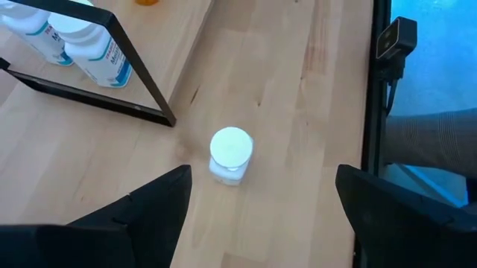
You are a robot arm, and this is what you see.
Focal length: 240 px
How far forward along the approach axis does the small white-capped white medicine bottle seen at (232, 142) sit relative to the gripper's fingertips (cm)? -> 11.3 cm
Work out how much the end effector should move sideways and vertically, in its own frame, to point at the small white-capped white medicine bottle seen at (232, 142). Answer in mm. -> left by 18 mm; down by 27 mm
